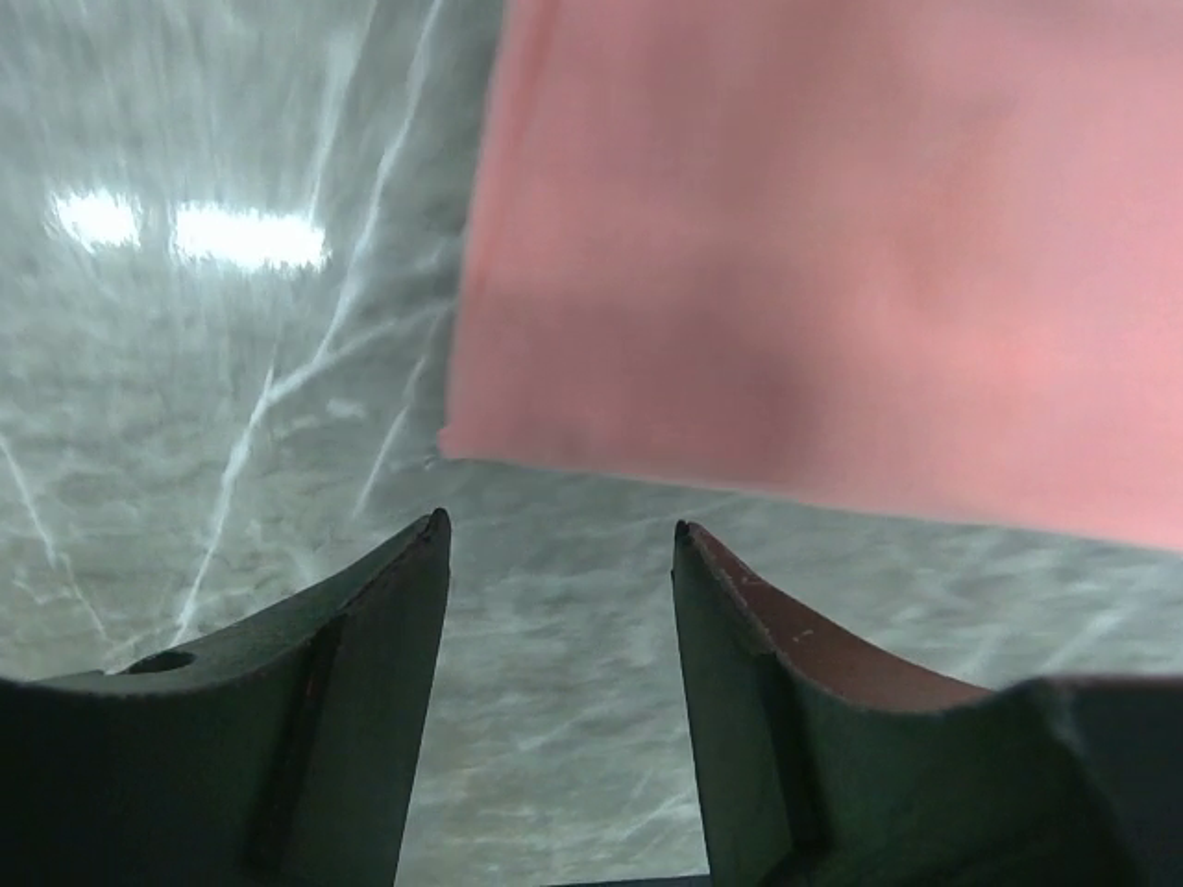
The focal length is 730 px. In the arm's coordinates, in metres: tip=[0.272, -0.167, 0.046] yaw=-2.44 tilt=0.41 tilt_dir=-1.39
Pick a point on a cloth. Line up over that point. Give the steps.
Cloth: at (843, 254)
Spot straight below the gripper: (535, 446)
Offset right in the picture ≈ 0.073 m
Offset up in the picture ≈ 0.046 m
Picture right, in the arm's axes = (cos(yaw), sin(yaw)) = (cos(-2.44), sin(-2.44)) = (-0.764, -0.645)
Picture up, in the arm's axes = (-sin(yaw), cos(yaw)) = (0.645, -0.764)
Move = offset right × picture right + offset up × picture up = 0.073 × (-0.764, -0.645) + 0.046 × (0.645, -0.764) = (-0.026, -0.082) m
New position = tip + move = (0.272, -0.167) + (-0.026, -0.082) = (0.246, -0.249) m
Distance to move = √((-0.026)² + (-0.082)²) = 0.086 m
Already lined up (within 0.02 m)? 0.086 ≥ 0.02, so no
